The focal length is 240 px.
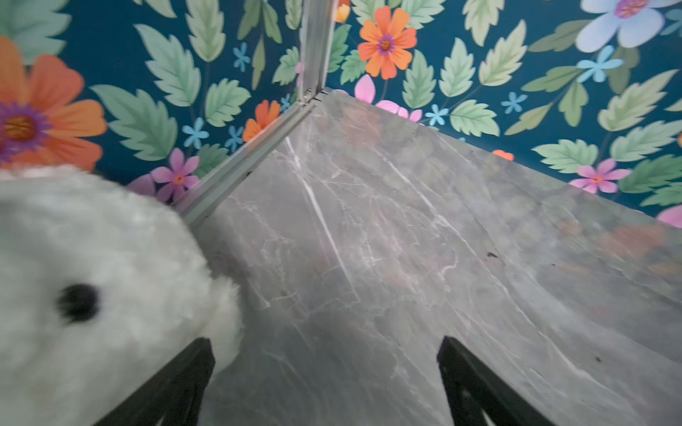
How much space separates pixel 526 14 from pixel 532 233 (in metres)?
0.255

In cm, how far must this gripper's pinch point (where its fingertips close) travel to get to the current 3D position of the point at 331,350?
7.8

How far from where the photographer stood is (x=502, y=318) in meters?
0.202

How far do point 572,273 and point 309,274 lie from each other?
0.902 feet

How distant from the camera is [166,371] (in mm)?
75

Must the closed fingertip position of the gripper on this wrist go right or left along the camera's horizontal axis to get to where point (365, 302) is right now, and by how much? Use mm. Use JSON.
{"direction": "right", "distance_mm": 27}

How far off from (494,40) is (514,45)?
2.6cm

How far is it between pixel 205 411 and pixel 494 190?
36.4cm

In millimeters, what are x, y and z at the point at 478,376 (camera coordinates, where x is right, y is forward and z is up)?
(44, 71, -46)

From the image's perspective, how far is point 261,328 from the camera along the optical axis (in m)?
0.165

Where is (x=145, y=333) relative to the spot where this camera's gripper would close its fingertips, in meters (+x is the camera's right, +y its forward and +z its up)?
(-0.077, 0.003, 0.004)

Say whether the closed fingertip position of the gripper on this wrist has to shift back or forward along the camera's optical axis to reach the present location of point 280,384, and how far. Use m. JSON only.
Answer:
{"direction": "forward", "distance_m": 0.052}

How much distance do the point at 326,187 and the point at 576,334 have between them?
25.7 cm

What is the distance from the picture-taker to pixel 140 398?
65 mm

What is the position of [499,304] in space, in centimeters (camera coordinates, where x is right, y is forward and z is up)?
(14.9, 21.0, -7.4)

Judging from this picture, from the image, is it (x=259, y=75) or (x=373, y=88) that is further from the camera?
(x=373, y=88)

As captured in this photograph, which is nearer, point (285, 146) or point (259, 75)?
point (285, 146)

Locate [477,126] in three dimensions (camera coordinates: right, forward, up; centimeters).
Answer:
(23.8, 38.6, 13.3)

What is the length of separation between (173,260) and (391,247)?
0.571 feet

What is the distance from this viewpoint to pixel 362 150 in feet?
1.044

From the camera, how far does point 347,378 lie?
155mm

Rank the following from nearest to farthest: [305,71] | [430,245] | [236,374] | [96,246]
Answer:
[96,246] < [236,374] < [430,245] < [305,71]

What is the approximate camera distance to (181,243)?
4.92 inches

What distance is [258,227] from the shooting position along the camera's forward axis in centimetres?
21.5

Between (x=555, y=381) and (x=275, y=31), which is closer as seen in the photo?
(x=555, y=381)

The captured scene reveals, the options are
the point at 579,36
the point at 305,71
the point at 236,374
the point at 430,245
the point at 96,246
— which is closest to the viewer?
the point at 96,246

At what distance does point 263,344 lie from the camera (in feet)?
0.522
